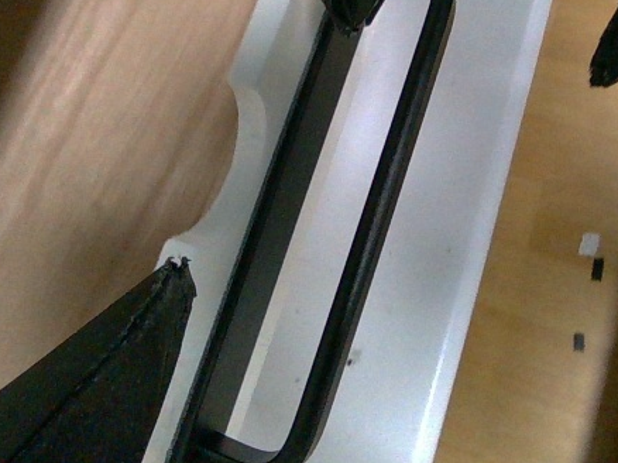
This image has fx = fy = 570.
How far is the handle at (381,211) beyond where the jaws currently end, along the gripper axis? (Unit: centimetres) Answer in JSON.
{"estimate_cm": 4.8}

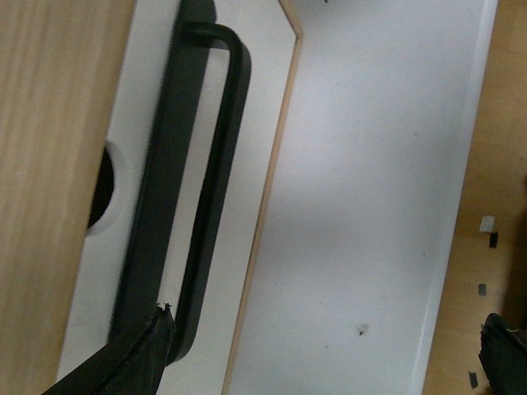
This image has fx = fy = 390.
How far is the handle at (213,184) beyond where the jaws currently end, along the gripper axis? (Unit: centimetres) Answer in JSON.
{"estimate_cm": 8.9}

